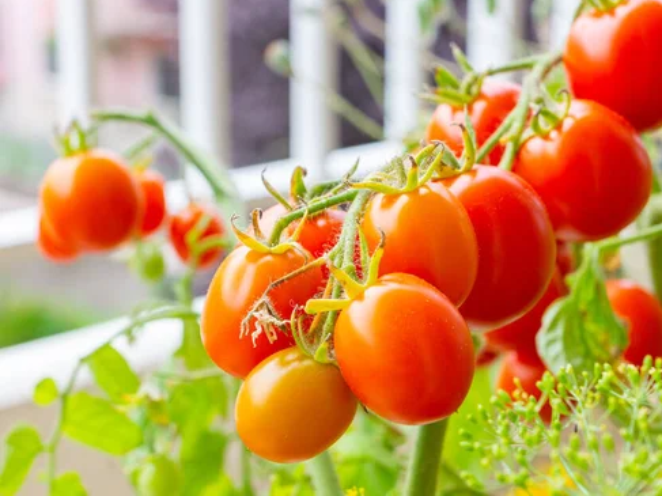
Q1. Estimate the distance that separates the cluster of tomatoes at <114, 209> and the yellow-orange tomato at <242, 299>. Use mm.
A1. 198 mm

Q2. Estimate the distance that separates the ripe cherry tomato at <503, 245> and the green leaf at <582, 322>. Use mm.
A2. 84 mm

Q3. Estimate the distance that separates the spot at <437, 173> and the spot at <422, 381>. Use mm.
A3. 66 mm

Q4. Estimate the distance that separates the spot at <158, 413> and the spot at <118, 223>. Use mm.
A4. 75 mm

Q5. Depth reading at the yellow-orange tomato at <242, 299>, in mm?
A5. 346 mm

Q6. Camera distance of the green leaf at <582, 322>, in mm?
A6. 444 mm

